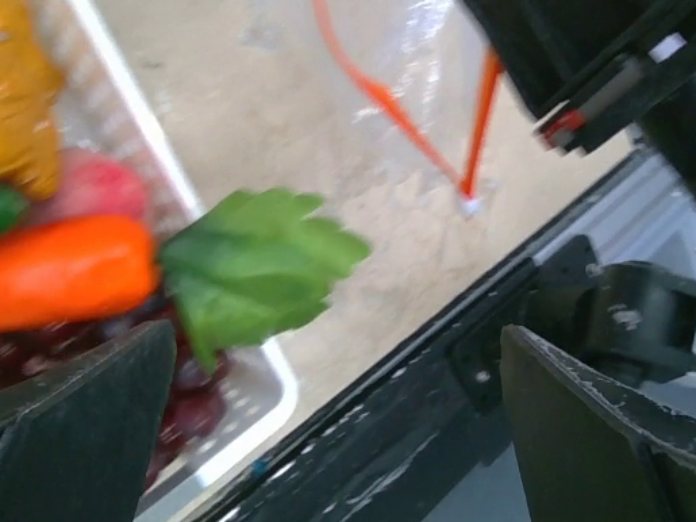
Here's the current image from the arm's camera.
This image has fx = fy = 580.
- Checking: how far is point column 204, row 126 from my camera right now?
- Relative to the camera, point column 204, row 126 sits at a depth of 374 millimetres.
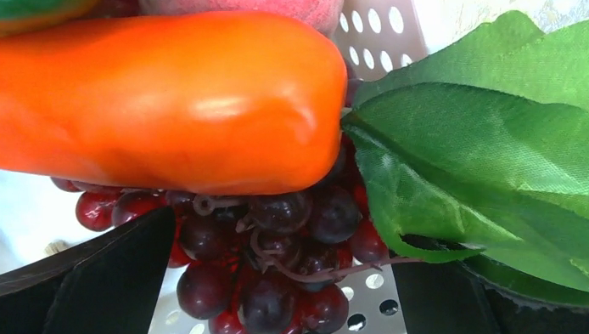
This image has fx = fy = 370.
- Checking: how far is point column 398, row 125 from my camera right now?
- Relative to the camera, point column 398, row 125 sits at a depth of 88 millimetres.
